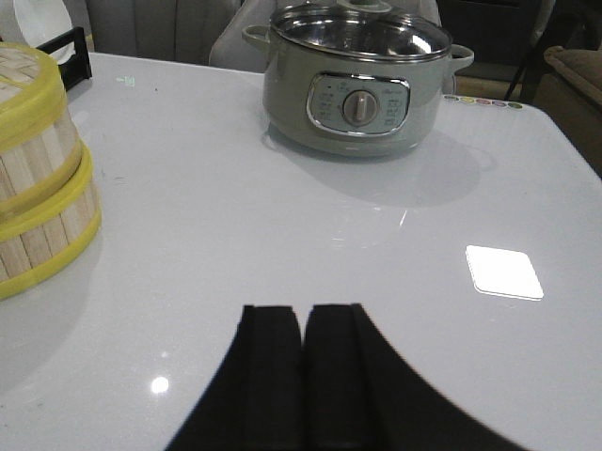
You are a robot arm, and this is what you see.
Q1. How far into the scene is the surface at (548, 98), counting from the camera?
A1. Approx. 1493 mm

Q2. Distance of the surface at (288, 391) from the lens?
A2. Approx. 89 mm

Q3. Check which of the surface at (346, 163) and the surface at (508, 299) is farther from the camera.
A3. The surface at (346, 163)

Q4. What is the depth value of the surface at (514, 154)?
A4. Approx. 675 mm

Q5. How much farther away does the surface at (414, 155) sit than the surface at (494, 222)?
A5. Approx. 115 mm

